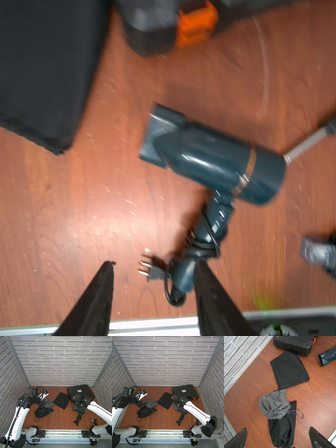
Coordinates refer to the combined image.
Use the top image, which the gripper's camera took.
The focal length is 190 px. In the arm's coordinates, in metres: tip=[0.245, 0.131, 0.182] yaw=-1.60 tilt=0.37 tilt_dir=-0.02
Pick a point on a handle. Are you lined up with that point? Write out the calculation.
Handle: at (215, 224)
Where the gripper would land: (156, 191)
Error right in the picture ≈ 0.073 m
Error up in the picture ≈ -0.027 m
Picture right, in the arm's axes = (cos(yaw), sin(yaw)) = (cos(-1.60), sin(-1.60)) = (-0.029, -1.000)
Picture up, in the arm's axes = (-sin(yaw), cos(yaw)) = (1.000, -0.029)
Move = error right * picture right + error up * picture up = 0.073 * (-0.029, -1.000) + (-0.027) * (1.000, -0.029) = (-0.029, -0.072) m
Goal = tip + move = (0.245, 0.131) + (-0.029, -0.072) = (0.216, 0.059) m
Distance to move = sqrt((-0.029)^2 + (-0.072)^2) = 0.078 m
Lined up (within 0.02 m)? 0.078 >= 0.02, so no
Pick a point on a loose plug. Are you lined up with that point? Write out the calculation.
Loose plug: at (157, 273)
Where the gripper would land: (156, 191)
Error right in the picture ≈ 0.003 m
Error up in the picture ≈ -0.115 m
Picture right, in the arm's axes = (cos(yaw), sin(yaw)) = (cos(-1.60), sin(-1.60)) = (-0.029, -1.000)
Picture up, in the arm's axes = (-sin(yaw), cos(yaw)) = (1.000, -0.029)
Move = error right * picture right + error up * picture up = 0.003 * (-0.029, -1.000) + (-0.115) * (1.000, -0.029) = (-0.115, 0.000) m
Goal = tip + move = (0.245, 0.131) + (-0.115, 0.000) = (0.130, 0.131) m
Distance to move = sqrt((-0.115)^2 + 0.000^2) = 0.115 m
Lined up (within 0.02 m)? 0.115 >= 0.02, so no
